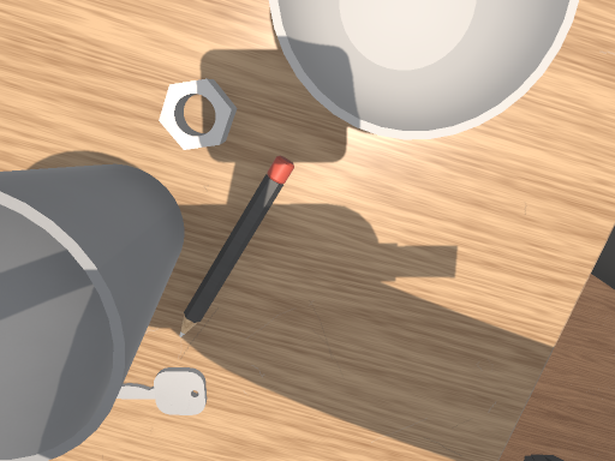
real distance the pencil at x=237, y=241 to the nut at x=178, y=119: 6 cm.
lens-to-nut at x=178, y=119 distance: 20 cm.
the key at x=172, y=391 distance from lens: 24 cm.
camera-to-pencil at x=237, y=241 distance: 21 cm.
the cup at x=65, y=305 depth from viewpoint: 20 cm.
